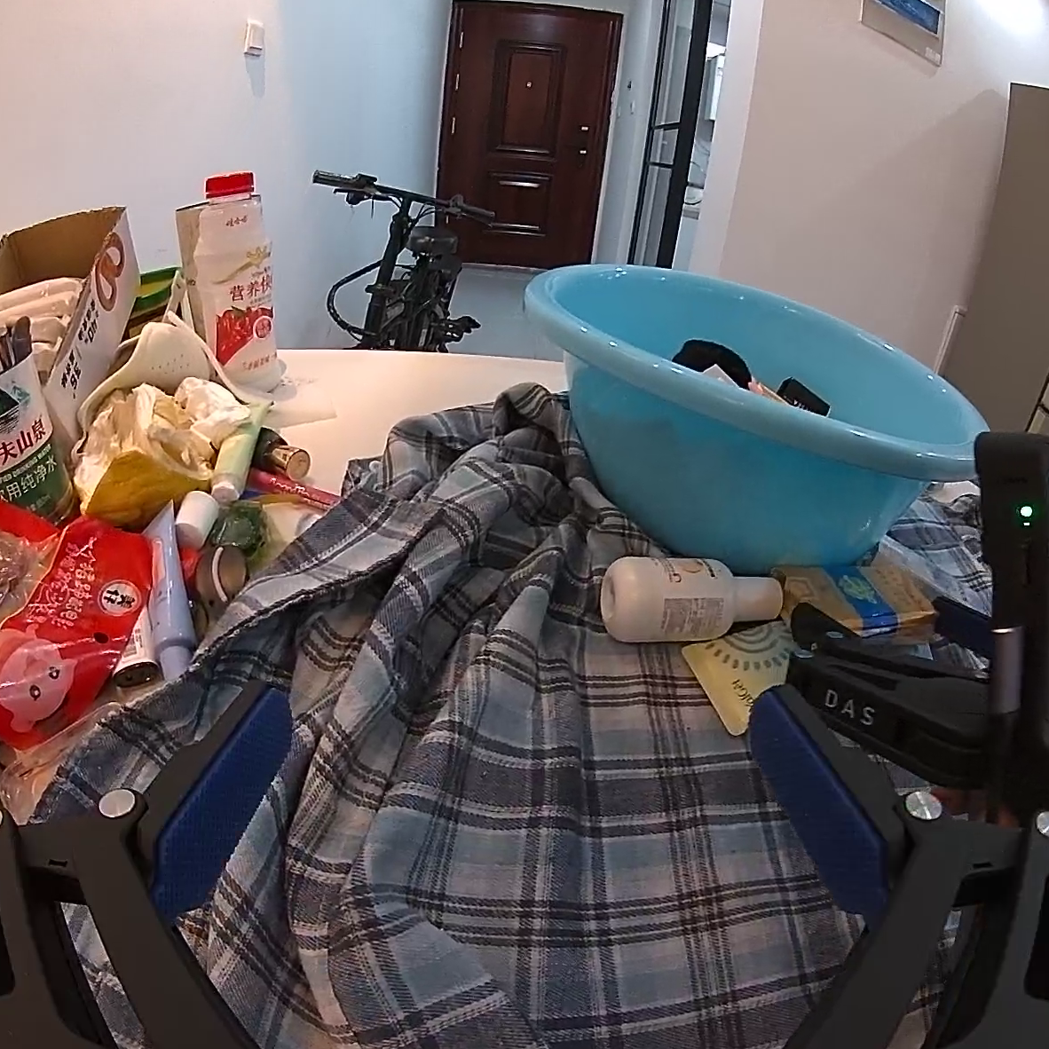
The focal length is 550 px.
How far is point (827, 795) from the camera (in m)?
0.071
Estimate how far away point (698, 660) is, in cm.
24.1
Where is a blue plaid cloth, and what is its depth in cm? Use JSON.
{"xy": [511, 855], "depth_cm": 15.9}
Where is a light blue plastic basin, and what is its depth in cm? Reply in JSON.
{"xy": [729, 475], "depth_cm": 23.0}
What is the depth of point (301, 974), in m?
0.116
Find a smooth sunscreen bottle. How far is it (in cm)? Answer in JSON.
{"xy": [654, 599], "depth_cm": 22.7}
